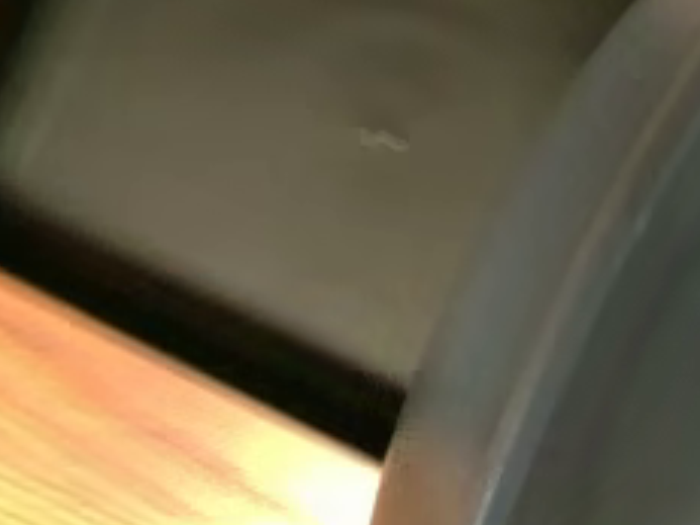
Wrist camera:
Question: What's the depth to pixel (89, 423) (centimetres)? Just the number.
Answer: 34.8

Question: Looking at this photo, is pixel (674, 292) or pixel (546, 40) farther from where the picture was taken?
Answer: pixel (546, 40)

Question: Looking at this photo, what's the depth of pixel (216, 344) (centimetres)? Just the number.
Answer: 33.9

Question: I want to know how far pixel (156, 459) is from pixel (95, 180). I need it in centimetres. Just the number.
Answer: 10.0

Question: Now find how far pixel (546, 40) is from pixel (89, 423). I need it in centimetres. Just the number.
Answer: 20.5

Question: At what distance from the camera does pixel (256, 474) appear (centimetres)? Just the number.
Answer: 33.5

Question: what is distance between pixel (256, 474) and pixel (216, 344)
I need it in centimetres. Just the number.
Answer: 4.6

